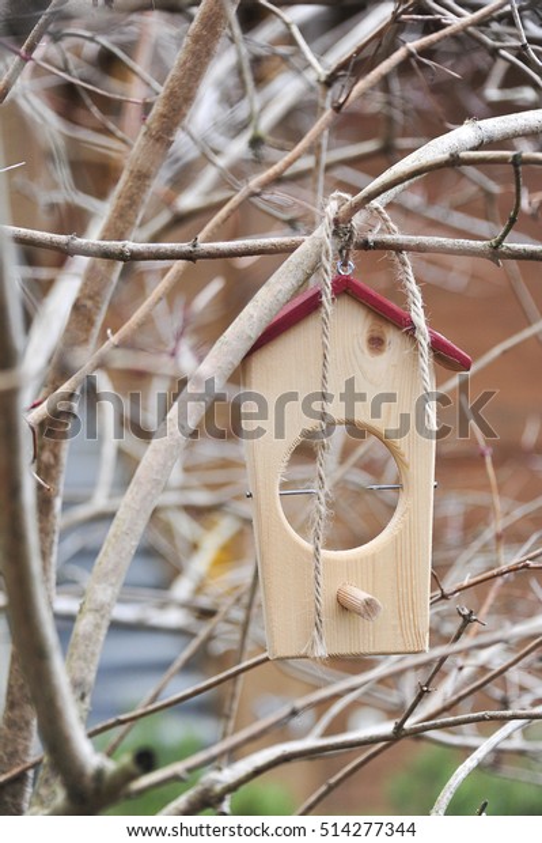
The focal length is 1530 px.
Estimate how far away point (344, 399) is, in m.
0.729
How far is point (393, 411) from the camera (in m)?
0.737
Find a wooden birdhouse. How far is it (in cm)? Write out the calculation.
Pixel: (364, 404)
Endpoints: (337, 276), (348, 654)
Span in the image = √((348 − 337)² + (654 − 276)²) = 378 px
Real span ≈ 18.0 cm
Depth = focal length × real span ÷ span in the image = 1530 × 18.0 ÷ 378 = 72.9 cm
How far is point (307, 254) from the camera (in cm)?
68.2
